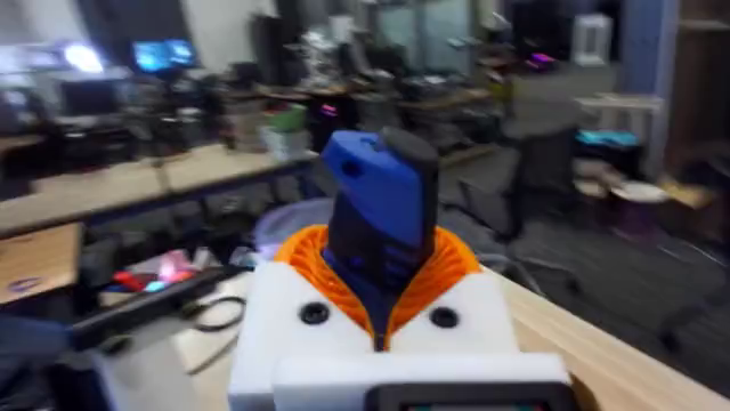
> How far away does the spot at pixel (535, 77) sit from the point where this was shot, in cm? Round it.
546 cm
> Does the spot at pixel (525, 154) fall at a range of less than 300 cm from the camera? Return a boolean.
true
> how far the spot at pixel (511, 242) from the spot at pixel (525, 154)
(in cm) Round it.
48 cm
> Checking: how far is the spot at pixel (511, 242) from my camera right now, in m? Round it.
2.01 m
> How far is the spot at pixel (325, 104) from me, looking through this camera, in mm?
4429 mm
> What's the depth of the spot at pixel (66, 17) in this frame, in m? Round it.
4.03 m
